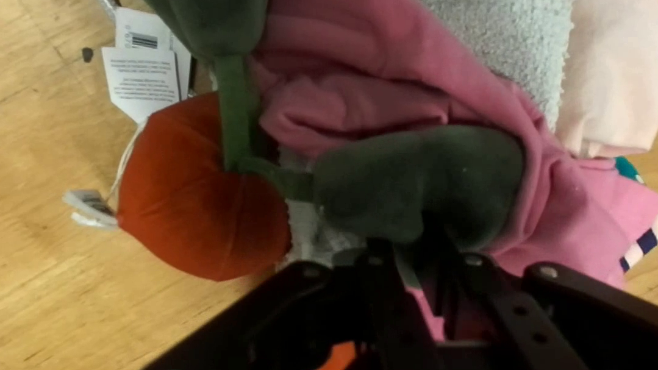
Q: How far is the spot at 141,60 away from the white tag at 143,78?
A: That's roughly 0.008 m.
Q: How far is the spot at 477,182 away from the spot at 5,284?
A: That's roughly 0.233 m.
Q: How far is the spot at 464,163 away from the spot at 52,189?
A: That's roughly 0.191 m.
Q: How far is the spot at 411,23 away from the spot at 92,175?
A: That's roughly 0.166 m.
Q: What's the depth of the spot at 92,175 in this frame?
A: Roughly 0.216 m from the viewpoint.
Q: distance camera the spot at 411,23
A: The spot at 411,23 sits about 0.144 m away.
